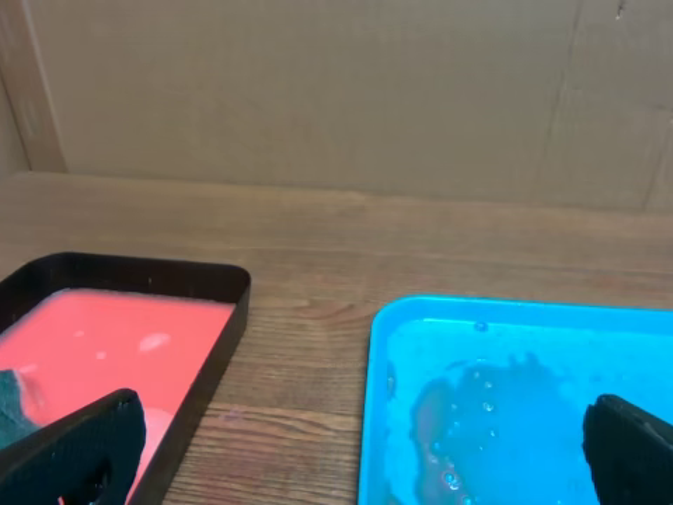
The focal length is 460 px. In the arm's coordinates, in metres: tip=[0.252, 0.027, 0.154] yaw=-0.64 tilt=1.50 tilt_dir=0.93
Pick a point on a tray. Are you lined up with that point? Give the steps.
Tray: pixel (491, 369)
Going straight down, the gripper lands: below the picture
Gap right in the picture ≈ 0.102 m
Gap up in the picture ≈ 0.182 m
Picture right, in the arm's axes = (cos(yaw), sin(yaw)) = (cos(-0.64), sin(-0.64)) = (0.802, -0.597)
Picture up, in the arm's axes = (-sin(yaw), cos(yaw)) = (0.597, 0.802)
Move = gap right × picture right + gap up × picture up = 0.102 × (0.802, -0.597) + 0.182 × (0.597, 0.802) = (0.190, 0.085) m
New position = tip + move = (0.252, 0.027) + (0.190, 0.085) = (0.442, 0.112) m
Distance to move = √(0.190² + 0.085²) = 0.208 m
Lined up (within 0.02 m)? 0.208 ≥ 0.02, so no
